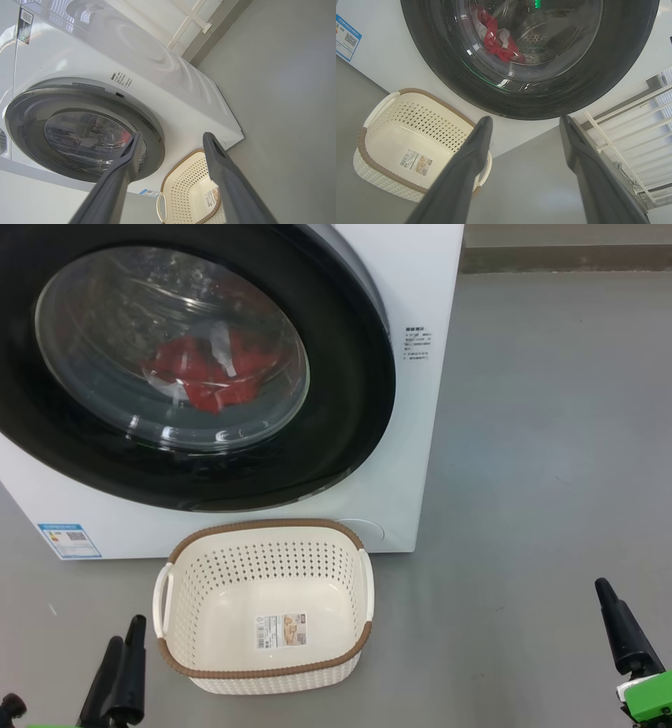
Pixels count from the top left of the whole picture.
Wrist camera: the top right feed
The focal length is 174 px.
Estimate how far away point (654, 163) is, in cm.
197.4
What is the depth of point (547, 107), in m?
0.45
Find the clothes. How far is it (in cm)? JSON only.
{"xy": [495, 40], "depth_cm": 47.8}
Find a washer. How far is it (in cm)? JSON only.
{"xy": [387, 57], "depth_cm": 43.7}
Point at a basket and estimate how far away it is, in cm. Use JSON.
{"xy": [415, 117], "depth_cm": 51.6}
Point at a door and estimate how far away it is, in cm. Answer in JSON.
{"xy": [433, 57], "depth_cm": 38.8}
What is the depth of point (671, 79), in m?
1.46
